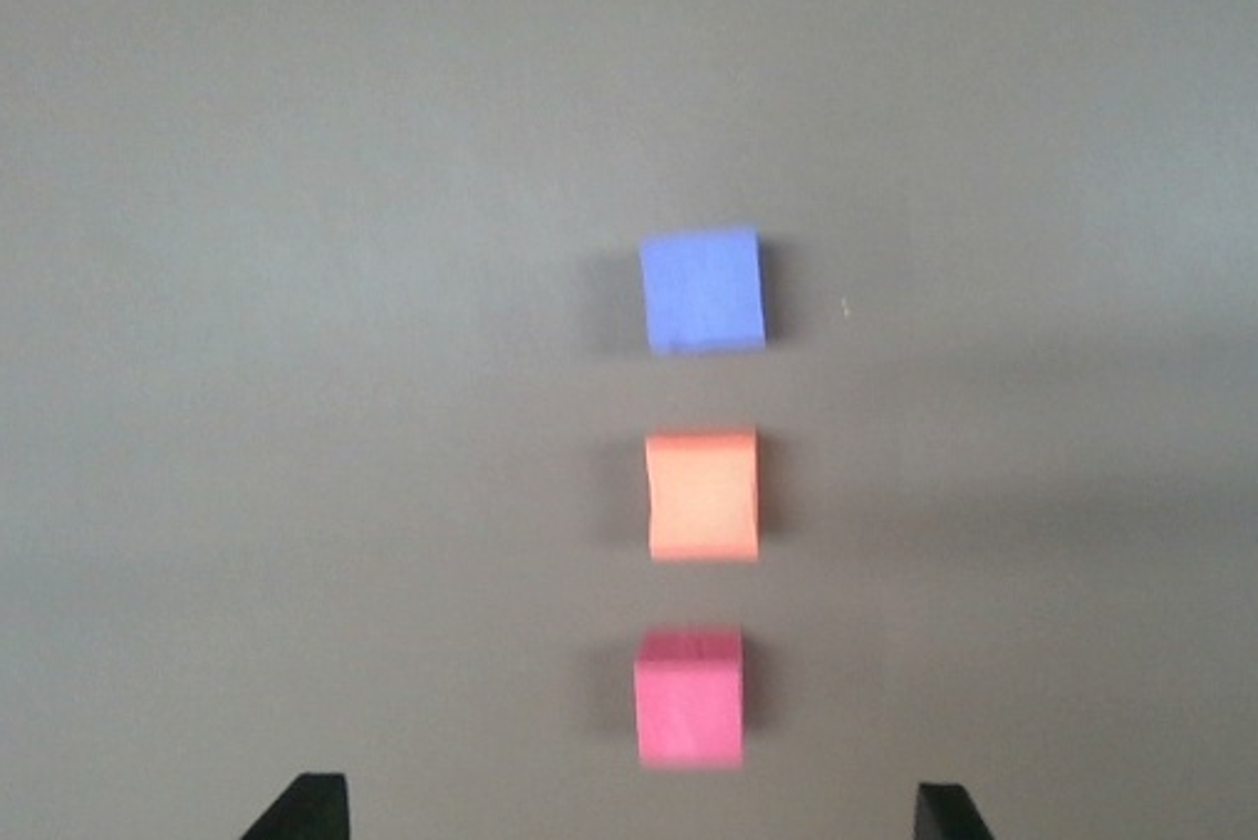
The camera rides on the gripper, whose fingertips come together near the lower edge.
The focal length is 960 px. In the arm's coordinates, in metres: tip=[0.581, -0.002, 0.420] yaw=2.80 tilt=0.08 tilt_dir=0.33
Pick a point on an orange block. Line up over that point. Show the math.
Orange block: at (699, 474)
Going straight down, the gripper lands at: (719, 495)
Gap right in the image ≈ -0.010 m
Gap up in the image ≈ 0.011 m
Image right, in the arm's axes = (cos(yaw), sin(yaw)) = (cos(2.80), sin(2.80)) = (-0.942, 0.335)
Image up, in the arm's axes = (-sin(yaw), cos(yaw)) = (-0.335, -0.942)
Move = gap right × image right + gap up × image up = -0.010 × (-0.942, 0.335) + 0.011 × (-0.335, -0.942) = (0.006, -0.014) m
Target = tip + move = (0.581, -0.002) + (0.006, -0.014) = (0.587, -0.016) m
Length of the move = √(0.006² + (-0.014)²) = 0.015 m
Lined up to begin with (within 0.02 m)? 0.015 < 0.02, so yes
